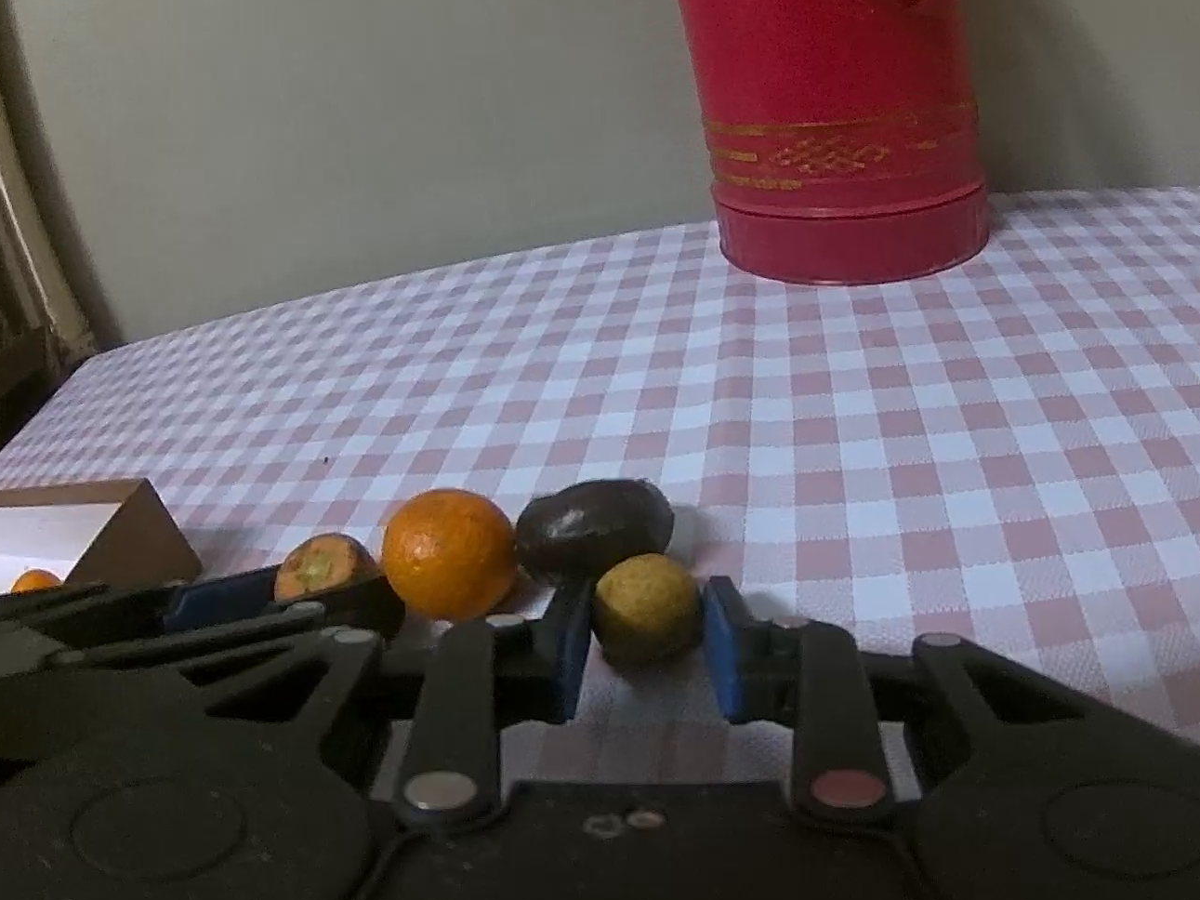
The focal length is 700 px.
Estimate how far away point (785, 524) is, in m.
0.194
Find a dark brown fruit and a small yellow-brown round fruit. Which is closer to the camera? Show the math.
Dark brown fruit: at (583, 529), depth ≈ 16.5 cm
Small yellow-brown round fruit: at (645, 613), depth ≈ 13.4 cm
Comparison: 13.4 < 16.5
Closer: small yellow-brown round fruit
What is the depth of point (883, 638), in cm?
15.4
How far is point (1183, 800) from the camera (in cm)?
4.4
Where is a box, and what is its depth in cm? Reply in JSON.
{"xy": [113, 534], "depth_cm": 18.8}
